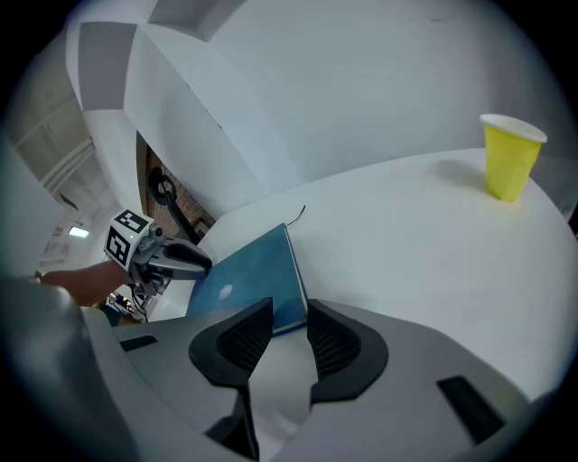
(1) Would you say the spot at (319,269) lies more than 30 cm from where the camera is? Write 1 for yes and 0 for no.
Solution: 0
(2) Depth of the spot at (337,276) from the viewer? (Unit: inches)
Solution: 4.6 in
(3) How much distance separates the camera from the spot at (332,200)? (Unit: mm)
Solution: 199 mm
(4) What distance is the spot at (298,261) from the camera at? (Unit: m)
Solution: 0.152 m
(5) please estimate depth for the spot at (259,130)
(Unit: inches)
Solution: 9.4 in
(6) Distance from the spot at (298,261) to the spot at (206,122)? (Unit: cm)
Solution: 37.3 cm
